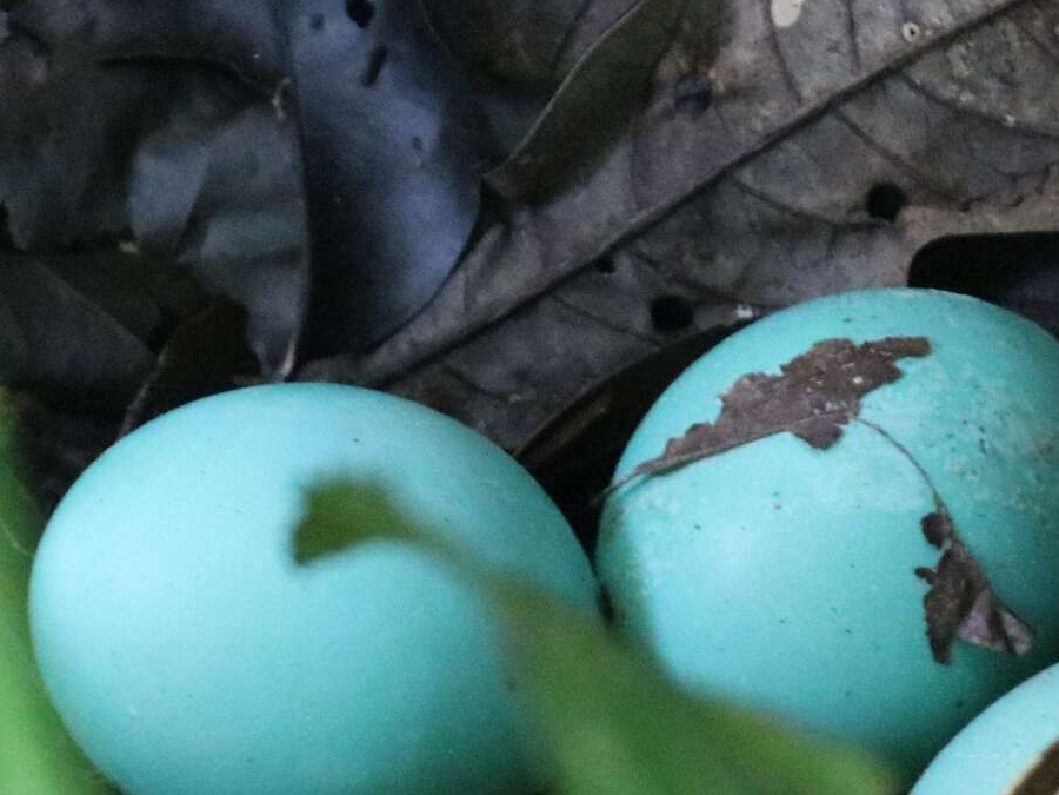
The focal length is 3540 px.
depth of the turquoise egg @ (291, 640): 34.2 cm
